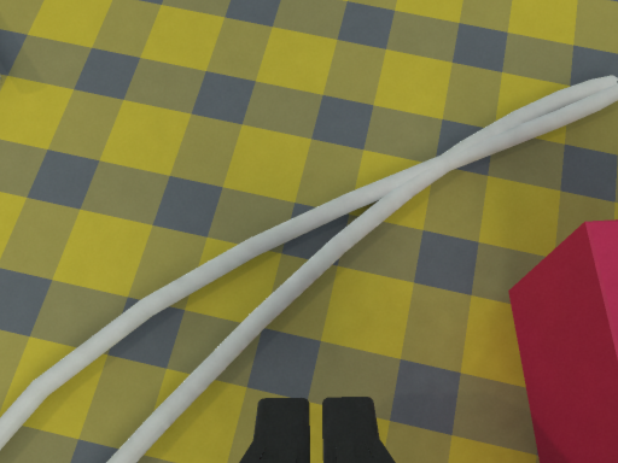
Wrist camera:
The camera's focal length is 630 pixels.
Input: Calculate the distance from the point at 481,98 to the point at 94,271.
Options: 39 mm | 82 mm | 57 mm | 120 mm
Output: 120 mm
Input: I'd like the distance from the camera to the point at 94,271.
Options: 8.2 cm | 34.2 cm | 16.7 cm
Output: 16.7 cm
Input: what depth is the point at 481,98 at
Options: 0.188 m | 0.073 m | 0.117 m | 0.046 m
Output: 0.188 m
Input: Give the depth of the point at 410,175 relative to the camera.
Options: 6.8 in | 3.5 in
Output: 6.8 in
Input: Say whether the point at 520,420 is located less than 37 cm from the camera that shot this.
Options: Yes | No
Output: Yes
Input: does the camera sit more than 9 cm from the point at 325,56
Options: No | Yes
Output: Yes
